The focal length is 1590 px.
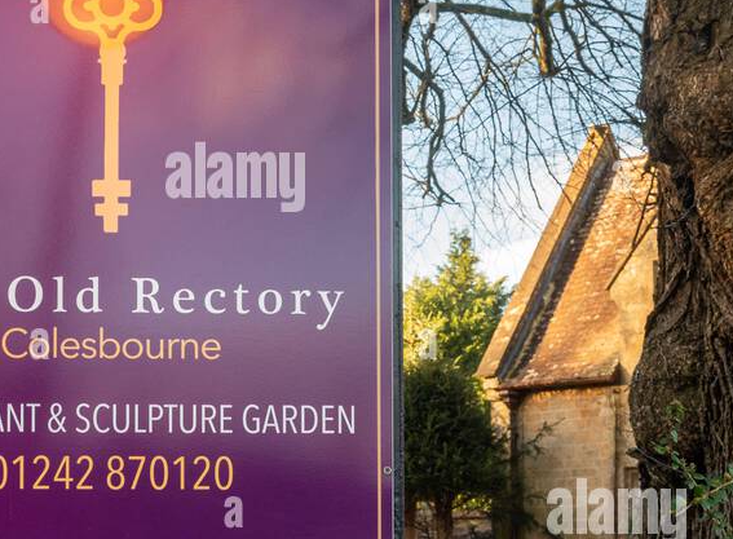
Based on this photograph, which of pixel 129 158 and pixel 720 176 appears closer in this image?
pixel 129 158

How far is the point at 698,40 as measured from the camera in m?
5.79

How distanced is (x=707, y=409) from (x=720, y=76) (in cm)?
119

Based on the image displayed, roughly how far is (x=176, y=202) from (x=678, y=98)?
82.9 inches

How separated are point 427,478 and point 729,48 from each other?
23.7m

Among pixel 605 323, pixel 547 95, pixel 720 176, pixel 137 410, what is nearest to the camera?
pixel 137 410

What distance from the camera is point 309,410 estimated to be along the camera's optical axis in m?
4.48

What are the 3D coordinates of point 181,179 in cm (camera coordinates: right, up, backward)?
(-53, 26, -450)

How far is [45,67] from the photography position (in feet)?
14.7

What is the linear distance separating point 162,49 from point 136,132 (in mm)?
252

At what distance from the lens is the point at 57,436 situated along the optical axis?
4392 millimetres

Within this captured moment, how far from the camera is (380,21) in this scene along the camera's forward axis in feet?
15.1

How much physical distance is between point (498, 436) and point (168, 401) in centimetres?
2564

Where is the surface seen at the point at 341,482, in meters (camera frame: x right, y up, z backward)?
(-0.07, -0.60, -4.48)

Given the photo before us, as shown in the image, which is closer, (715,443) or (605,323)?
(715,443)

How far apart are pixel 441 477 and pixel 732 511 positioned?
76.9ft

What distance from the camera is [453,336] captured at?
39411 millimetres

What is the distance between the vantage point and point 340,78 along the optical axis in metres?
4.57

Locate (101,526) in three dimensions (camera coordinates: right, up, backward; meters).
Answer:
(-0.73, -0.71, -4.38)

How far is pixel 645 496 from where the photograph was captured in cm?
610

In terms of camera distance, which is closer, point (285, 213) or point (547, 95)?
point (285, 213)

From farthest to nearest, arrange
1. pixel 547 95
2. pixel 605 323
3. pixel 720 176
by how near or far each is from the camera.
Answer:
pixel 605 323
pixel 547 95
pixel 720 176

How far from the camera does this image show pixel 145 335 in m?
4.47
